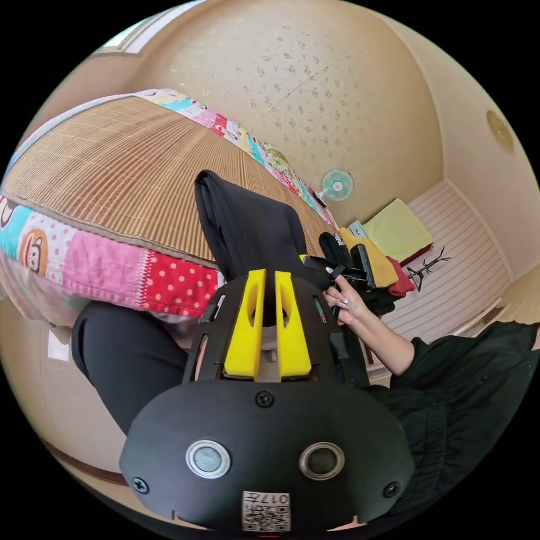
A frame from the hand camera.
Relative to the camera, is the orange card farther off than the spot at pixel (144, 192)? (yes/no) orange card not found
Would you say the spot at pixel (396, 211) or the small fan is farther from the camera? the spot at pixel (396, 211)
